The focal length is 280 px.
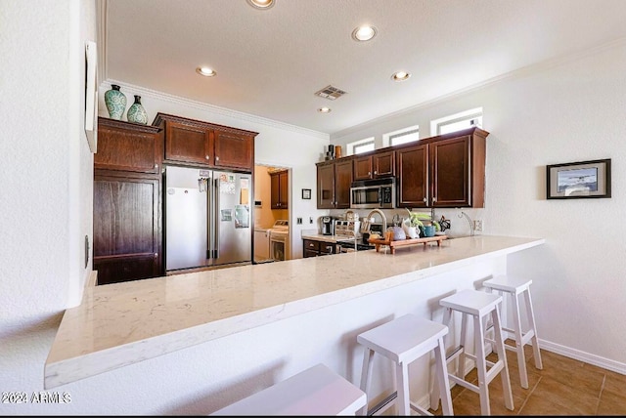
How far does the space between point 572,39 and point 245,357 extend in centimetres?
318

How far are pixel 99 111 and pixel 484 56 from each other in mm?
3755

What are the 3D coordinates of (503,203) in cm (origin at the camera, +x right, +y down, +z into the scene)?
(194, -5, 283)

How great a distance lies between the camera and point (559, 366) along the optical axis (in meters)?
2.28

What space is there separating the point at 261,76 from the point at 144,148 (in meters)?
1.34

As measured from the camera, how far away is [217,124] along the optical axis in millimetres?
3355

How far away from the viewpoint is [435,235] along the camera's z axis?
221 cm

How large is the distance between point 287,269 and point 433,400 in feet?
4.10

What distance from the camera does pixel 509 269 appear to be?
280 centimetres

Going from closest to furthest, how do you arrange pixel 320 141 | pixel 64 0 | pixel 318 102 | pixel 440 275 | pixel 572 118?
pixel 64 0 < pixel 440 275 < pixel 572 118 < pixel 318 102 < pixel 320 141

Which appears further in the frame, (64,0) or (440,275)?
(440,275)

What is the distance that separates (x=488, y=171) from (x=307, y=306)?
2.88 metres

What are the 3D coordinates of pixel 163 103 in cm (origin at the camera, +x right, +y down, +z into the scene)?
(-173, -123, 320)

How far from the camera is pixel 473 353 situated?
211 cm

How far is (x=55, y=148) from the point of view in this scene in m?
0.74

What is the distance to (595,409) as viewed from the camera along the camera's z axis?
34 centimetres

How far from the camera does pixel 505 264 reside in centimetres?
269

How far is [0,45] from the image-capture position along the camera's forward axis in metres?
0.71

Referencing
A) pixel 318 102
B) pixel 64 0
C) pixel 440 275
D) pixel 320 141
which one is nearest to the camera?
pixel 64 0

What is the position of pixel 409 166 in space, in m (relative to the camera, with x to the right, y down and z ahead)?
(1.18, -0.52, 3.39)

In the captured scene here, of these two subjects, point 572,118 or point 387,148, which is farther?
point 387,148

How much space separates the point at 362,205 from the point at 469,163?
1532mm

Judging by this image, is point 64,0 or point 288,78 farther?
point 288,78
